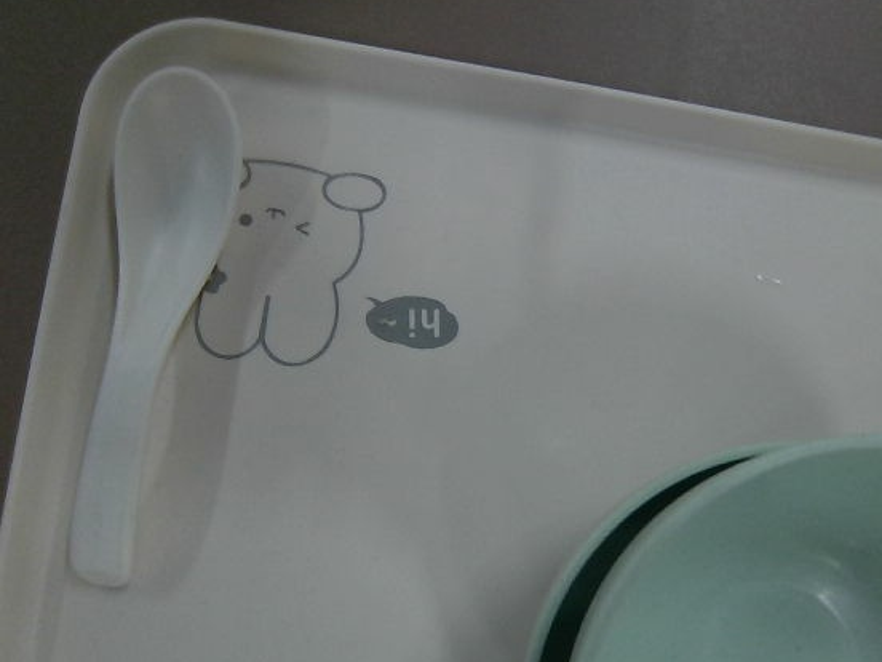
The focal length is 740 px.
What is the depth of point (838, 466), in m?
0.182
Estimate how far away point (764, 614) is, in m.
0.206
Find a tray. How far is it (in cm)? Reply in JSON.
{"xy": [548, 290], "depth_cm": 23.7}
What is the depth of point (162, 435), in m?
0.222
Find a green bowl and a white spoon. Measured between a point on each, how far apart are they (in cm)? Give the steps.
Green bowl: pixel (825, 597), depth ≈ 20.7 cm
White spoon: pixel (179, 138), depth ≈ 21.3 cm
Offset across the image ≈ 22.4 cm
Depth offset = 21.3 − 20.7 = 0.6 cm
Total distance = √(offset across the image² + depth offset²) = √(22.4² + 0.6²) = 22.4 cm
